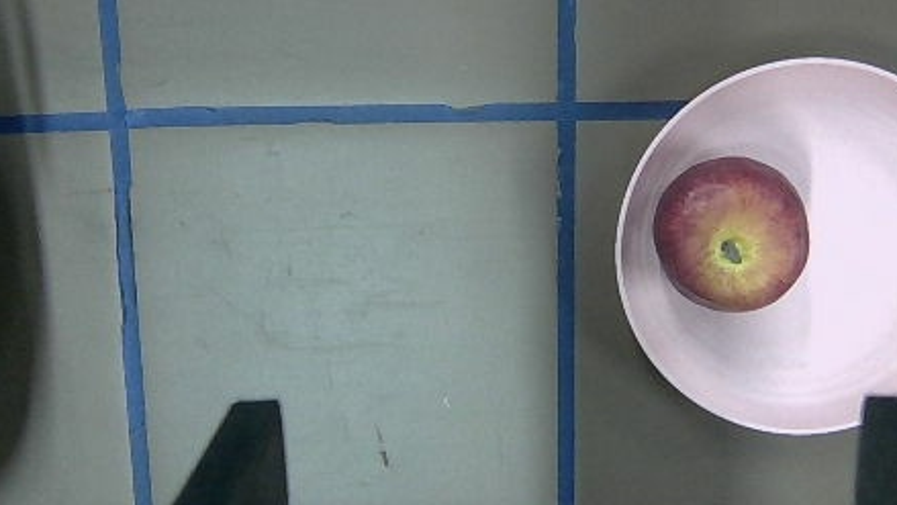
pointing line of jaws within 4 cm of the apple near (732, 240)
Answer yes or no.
no

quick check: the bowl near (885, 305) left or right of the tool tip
right

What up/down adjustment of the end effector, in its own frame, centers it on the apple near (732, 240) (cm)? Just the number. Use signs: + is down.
4.2

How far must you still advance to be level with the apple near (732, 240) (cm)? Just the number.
28.1

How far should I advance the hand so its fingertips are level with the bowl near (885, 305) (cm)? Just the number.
34.8

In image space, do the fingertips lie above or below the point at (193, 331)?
below

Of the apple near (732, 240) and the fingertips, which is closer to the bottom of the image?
the fingertips

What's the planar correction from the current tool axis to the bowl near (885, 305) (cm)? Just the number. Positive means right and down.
[18.8, 9.6]

